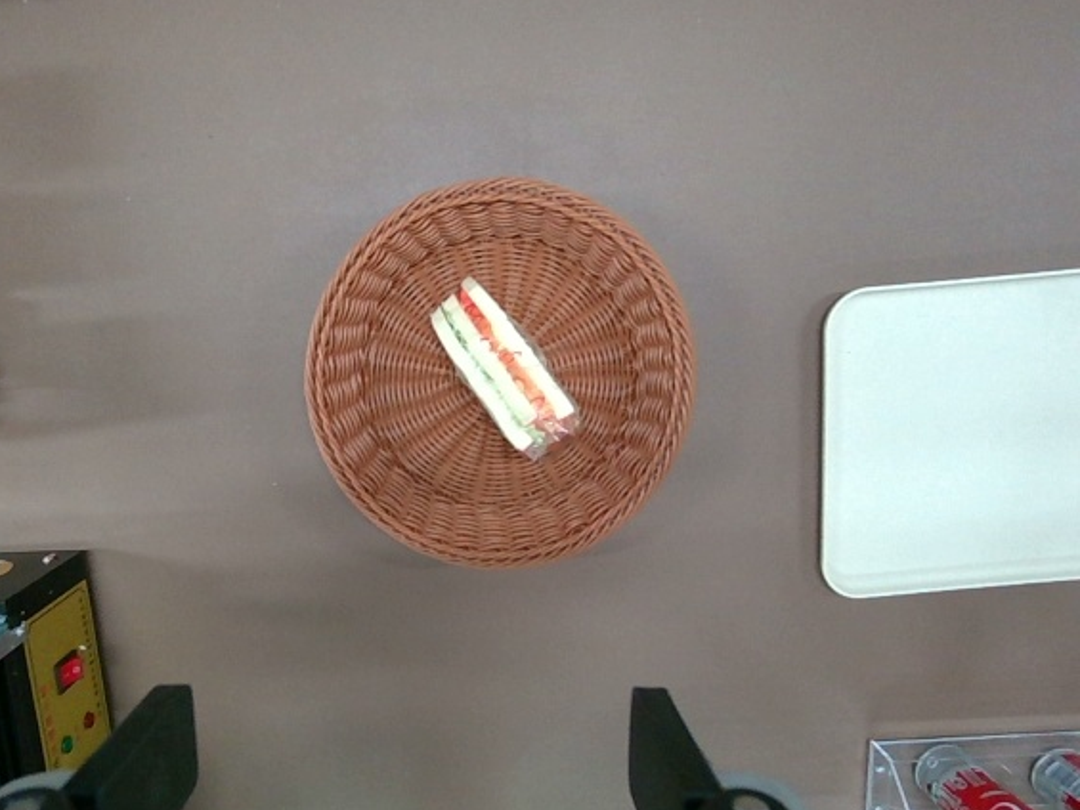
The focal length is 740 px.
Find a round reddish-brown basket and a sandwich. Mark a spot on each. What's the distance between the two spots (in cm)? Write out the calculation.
Round reddish-brown basket: at (383, 415), depth ≈ 60.7 cm
Sandwich: at (505, 365), depth ≈ 51.7 cm
Gap in the image plane ≈ 10.0 cm
Depth gap = 60.7 - 51.7 = 9.0 cm
Straight-line distance = sqrt(gap in the image plane^2 + depth gap^2) = sqrt(10.0^2 + 9.0^2) = 13.5 cm
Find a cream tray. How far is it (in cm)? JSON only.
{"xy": [956, 432], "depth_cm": 62.0}
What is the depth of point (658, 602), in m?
0.654
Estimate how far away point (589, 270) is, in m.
0.577
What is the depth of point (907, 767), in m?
0.680
